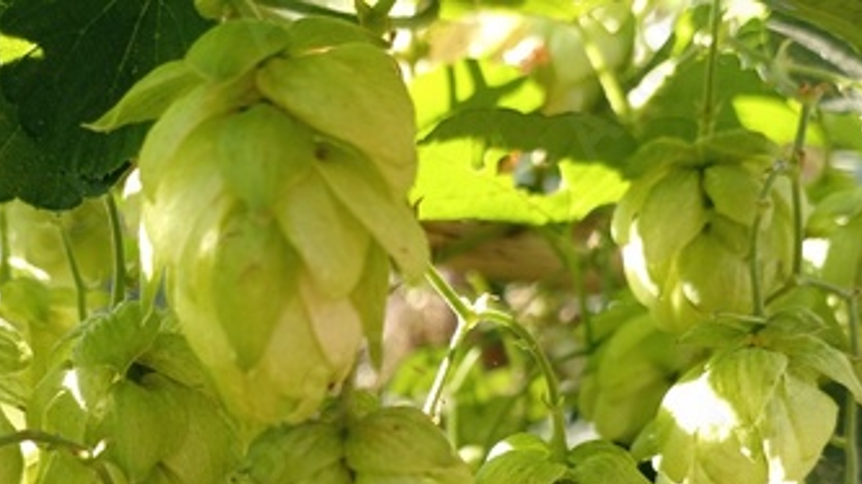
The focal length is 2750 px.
Based on this photo, what's the distance between the hop cone at pixel (278,205) and the green stem at pixel (852,415), in inches? Roughly is fine. Number only.
5
Roughly how far is the point at (192,242) from the point at (3,174) in the actual scene, in inches? Roughly is fine. Number only.
4
Could you estimate how far the hop cone at pixel (278,205) is from the camera, in inches? Roughly is fine. Number only.
12
Camera distance of the green stem at pixel (852,415), in inches? Roughly is fine. Number only.
16
Next: depth of the point at (3,174) minus depth of the point at (192,242). Use inches. Roughly is fine. Number only.
3
